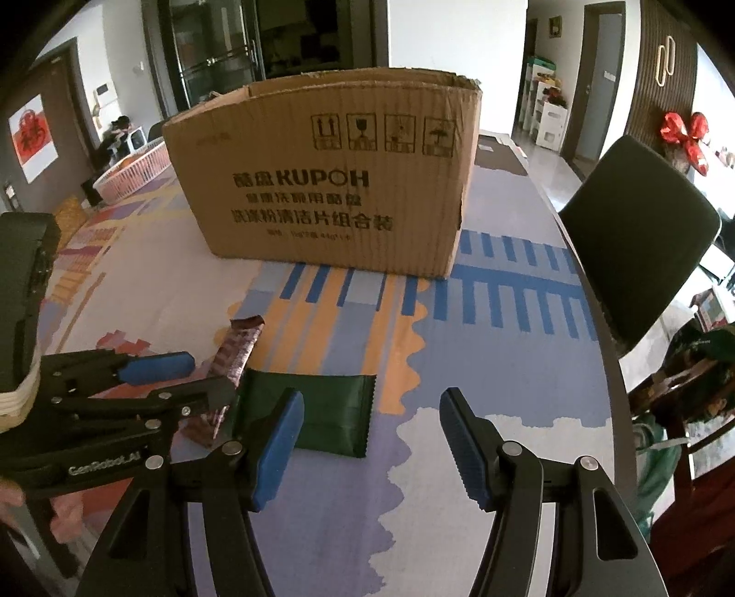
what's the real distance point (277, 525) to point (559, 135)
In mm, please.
3813 millimeters.

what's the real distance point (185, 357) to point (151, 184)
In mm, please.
581 millimeters.

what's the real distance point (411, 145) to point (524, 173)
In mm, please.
346 millimeters.

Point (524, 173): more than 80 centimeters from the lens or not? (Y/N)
N.

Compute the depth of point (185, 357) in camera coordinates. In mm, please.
166 millimeters.

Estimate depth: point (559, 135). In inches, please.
88.6 inches.

